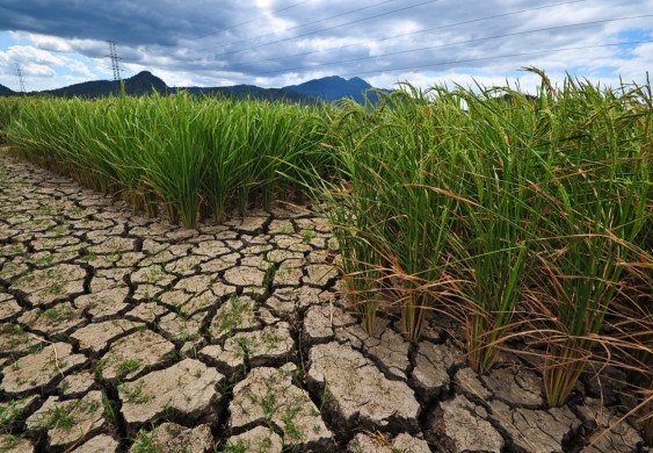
* **less depth (the point at <111, 357> vs the clump of rice plants at pixel <592, 217>):** the clump of rice plants at pixel <592, 217>
* **distance from camera to the point at <145, 306>:** 1.93 meters
* **depth at the point at <449, 351>:** 1.63 meters
* **the point at <232, 373> depth value:** 1.55 meters
* **the clump of rice plants at pixel <592, 217>–the point at <111, 357> distance:** 1.51 meters
